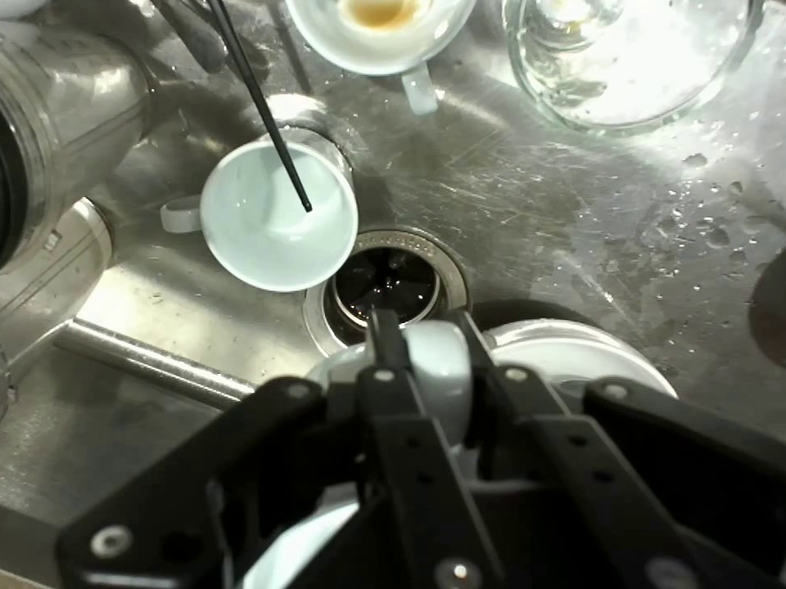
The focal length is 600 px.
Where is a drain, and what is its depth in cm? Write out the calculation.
Position in the image: (398, 275)
Endpoints: (304, 308), (450, 256)
Span in the image = sqrt((450 - 304)^2 + (308 - 256)^2) = 155 px
True span ≈ 10.8 cm
Depth = focal length * true span / span in the image = 600 * 10.8 / 155 = 41.8 cm
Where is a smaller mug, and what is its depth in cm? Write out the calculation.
Position in the image: (282, 246)
Endpoints: (226, 157), (323, 280)
Span in the image = sqrt((323 - 226)^2 + (280 - 157)^2) = 157 px
True span ≈ 8.7 cm
Depth = focal length * true span / span in the image = 600 * 8.7 / 157 = 33.2 cm
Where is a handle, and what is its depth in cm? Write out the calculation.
Position in the image: (420, 91)
Endpoints: (412, 69), (427, 112)
Span in the image = sqrt((427 - 412)^2 + (112 - 69)^2) = 46 px
True span ≈ 2.3 cm
Depth = focal length * true span / span in the image = 600 * 2.3 / 46 = 30.0 cm
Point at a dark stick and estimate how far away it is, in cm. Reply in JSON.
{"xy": [228, 29], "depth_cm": 28.5}
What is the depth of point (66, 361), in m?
0.444
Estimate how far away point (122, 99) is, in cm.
31.2
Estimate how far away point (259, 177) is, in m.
0.332
